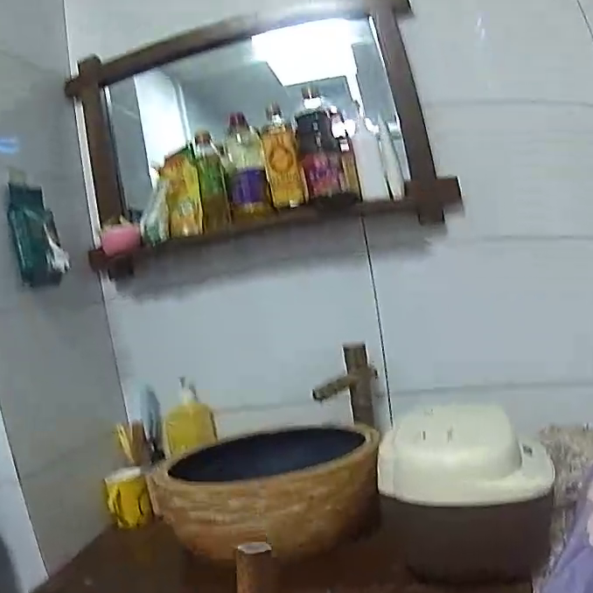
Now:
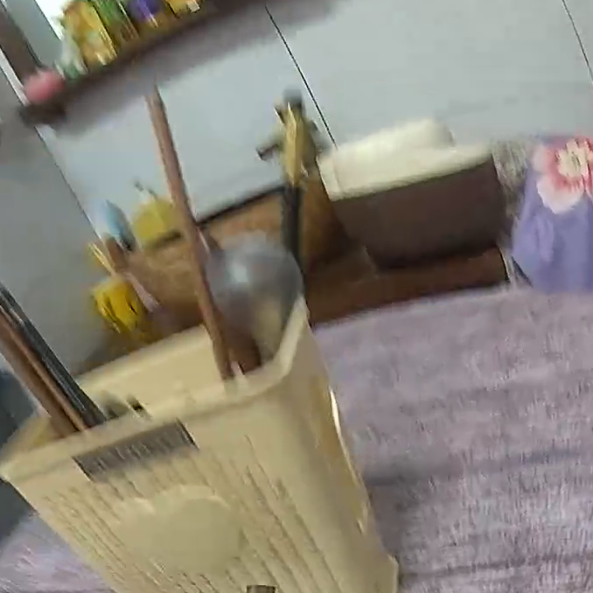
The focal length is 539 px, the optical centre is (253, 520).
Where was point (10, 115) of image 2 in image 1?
[80, 258]
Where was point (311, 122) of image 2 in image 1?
[373, 368]
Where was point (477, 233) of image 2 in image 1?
[515, 568]
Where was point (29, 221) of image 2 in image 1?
[64, 384]
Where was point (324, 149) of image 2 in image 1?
[378, 397]
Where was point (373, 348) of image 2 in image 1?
out of view
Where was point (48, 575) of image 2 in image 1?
out of view
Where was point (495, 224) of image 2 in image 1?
[536, 556]
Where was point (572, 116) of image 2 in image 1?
out of view
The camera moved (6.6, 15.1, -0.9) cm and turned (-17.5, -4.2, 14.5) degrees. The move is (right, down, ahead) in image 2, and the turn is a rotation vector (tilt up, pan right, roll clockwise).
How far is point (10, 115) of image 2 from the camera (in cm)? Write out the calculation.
In image 1: (80, 258)
Lens distortion: too large to triangulate
Depth by eye ≈ 85.6 cm
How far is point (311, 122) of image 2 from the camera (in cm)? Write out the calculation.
In image 1: (373, 368)
Lens distortion: too large to triangulate
Depth by eye ≈ 83.4 cm
